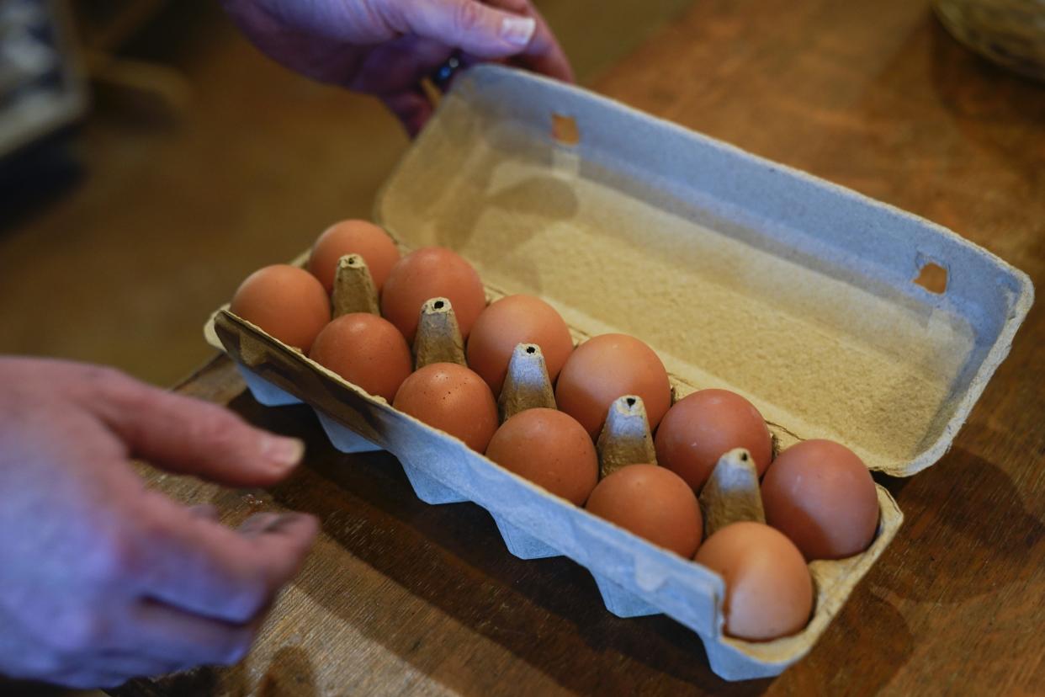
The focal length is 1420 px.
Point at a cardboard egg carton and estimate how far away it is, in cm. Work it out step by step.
Location: (689, 299)
Endpoints: (219, 311), (983, 386)
Span in pixels = √((983 − 219)² + (386 − 311)²) = 768 px
Real span ≈ 32.7 cm
Depth = focal length × real span ÷ span in pixels = 1420 × 32.7 ÷ 768 = 60.5 cm
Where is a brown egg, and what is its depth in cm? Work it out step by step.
Location: (759, 581)
Endpoints: (726, 526), (790, 633)
Span in pixels = √((790 − 726)² + (633 − 526)²) = 125 px
Real span ≈ 4.2 cm
Depth = focal length × real span ÷ span in pixels = 1420 × 4.2 ÷ 125 = 47.7 cm
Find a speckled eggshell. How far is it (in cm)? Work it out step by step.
Location: (821, 500)
Endpoints: (782, 451), (863, 550)
Span in pixels = √((863 − 782)² + (550 − 451)²) = 128 px
Real span ≈ 4.5 cm
Depth = focal length × real span ÷ span in pixels = 1420 × 4.5 ÷ 128 = 49.9 cm
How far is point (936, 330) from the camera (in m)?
0.579
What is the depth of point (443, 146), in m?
0.692
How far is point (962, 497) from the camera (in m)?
0.554
